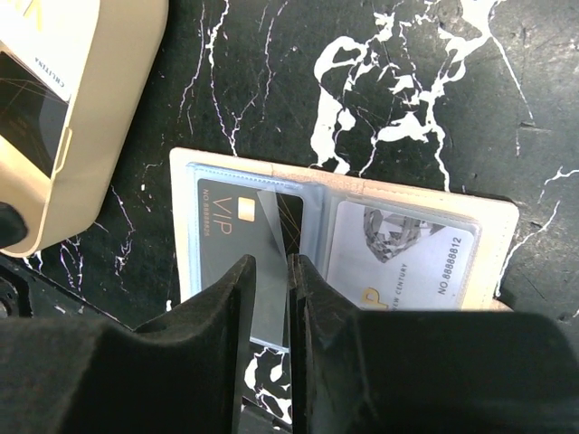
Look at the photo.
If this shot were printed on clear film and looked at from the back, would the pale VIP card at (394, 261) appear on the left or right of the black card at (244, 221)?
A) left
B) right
A
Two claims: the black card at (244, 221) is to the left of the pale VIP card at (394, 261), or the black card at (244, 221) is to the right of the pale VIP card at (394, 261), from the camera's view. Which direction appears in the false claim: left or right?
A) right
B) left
A
